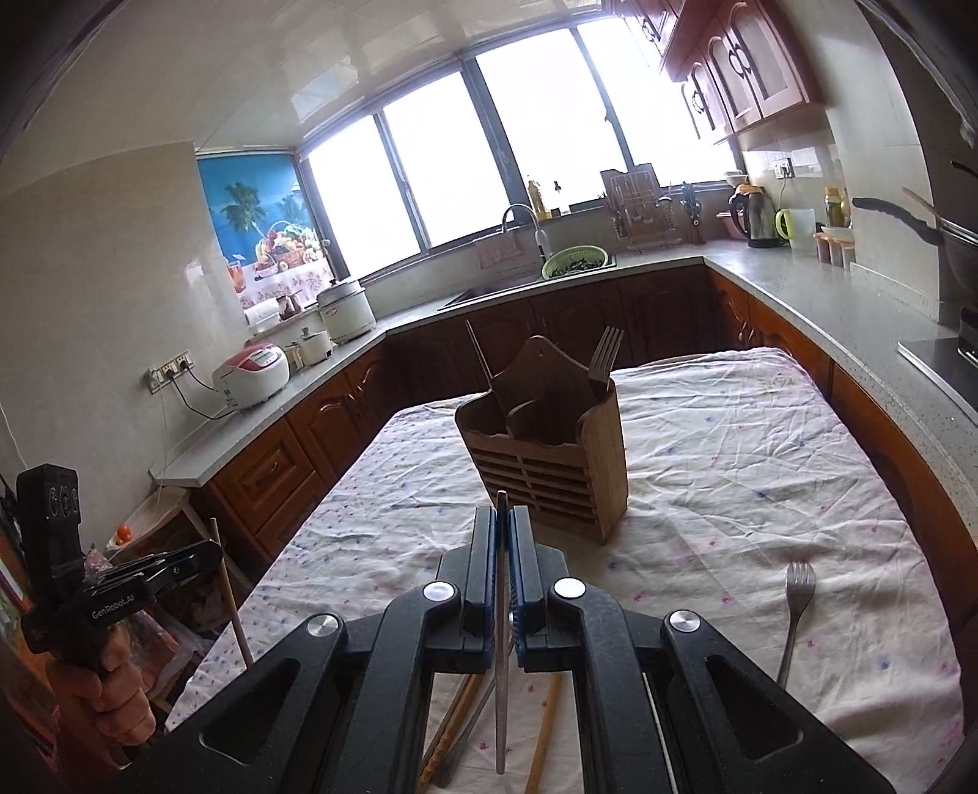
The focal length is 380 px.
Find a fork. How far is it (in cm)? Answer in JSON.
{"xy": [599, 371], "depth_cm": 31.7}
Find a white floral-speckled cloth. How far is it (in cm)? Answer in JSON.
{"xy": [749, 478], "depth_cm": 33.1}
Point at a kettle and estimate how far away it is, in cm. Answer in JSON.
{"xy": [752, 211], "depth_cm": 103.3}
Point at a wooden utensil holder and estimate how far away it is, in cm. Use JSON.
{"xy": [572, 486], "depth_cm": 32.3}
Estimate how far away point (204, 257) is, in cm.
128.2
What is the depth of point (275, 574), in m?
0.438
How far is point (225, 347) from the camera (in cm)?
141.1
